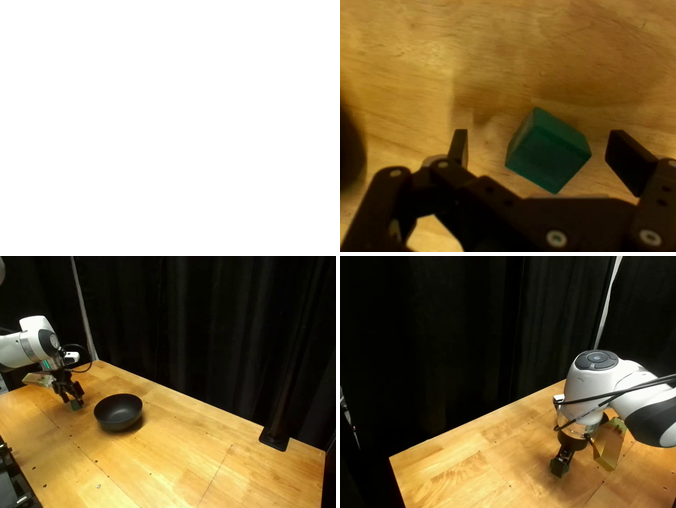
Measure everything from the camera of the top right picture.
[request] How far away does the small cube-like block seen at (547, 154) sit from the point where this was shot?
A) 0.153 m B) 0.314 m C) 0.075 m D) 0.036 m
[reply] A
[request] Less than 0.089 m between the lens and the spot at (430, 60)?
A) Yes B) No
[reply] B
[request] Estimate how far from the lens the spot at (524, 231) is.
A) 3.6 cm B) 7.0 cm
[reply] B
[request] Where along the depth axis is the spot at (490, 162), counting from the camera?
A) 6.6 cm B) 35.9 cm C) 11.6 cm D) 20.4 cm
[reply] D
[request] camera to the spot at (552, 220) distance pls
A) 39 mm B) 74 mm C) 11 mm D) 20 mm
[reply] B
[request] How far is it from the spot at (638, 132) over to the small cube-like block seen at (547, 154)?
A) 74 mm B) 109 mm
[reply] A
